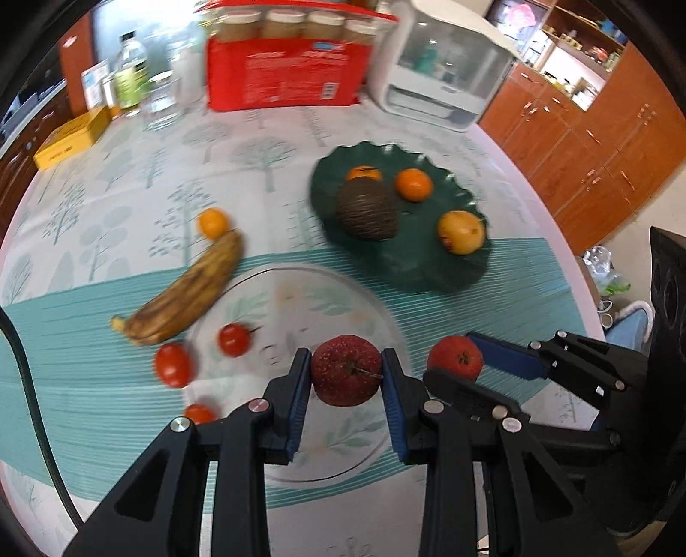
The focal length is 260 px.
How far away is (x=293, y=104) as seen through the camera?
1.271 feet

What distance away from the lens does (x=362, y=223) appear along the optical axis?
0.800 feet

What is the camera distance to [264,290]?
236 millimetres

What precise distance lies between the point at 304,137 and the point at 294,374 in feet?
1.214

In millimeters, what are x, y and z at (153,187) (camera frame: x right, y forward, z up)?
(-241, 256, 132)

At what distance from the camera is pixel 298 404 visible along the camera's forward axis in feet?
0.277

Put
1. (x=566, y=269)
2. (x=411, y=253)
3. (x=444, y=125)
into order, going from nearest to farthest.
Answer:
(x=411, y=253)
(x=566, y=269)
(x=444, y=125)

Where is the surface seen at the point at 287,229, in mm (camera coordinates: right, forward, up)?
(-57, 270, 64)

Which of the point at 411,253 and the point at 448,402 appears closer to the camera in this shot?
the point at 448,402

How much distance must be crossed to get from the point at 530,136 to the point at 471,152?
5.225 feet

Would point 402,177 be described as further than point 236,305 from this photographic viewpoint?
Yes

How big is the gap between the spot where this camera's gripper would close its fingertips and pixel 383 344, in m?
0.116

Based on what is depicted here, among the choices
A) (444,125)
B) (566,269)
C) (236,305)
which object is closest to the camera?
(236,305)

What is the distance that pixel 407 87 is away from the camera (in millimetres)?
381

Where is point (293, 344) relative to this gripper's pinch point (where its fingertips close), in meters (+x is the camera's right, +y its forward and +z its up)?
(-0.041, 0.090, -0.011)

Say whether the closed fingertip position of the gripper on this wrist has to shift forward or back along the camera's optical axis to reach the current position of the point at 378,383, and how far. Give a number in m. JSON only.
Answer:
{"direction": "back", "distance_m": 0.023}

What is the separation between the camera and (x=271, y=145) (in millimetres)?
327

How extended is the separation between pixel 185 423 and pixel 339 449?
0.160 metres

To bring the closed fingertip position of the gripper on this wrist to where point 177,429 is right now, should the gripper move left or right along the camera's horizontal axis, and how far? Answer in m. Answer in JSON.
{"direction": "left", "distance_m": 0.051}

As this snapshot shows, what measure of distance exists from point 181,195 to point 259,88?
239mm

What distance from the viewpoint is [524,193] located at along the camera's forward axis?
1.499 feet

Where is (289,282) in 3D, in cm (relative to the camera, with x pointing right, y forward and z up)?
(-4.9, 24.5, 0.8)

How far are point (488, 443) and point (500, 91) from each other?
239.1 cm

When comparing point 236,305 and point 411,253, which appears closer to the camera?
point 236,305

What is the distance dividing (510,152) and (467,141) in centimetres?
162.0

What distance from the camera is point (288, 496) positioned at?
16.2cm

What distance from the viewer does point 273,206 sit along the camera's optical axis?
279 millimetres
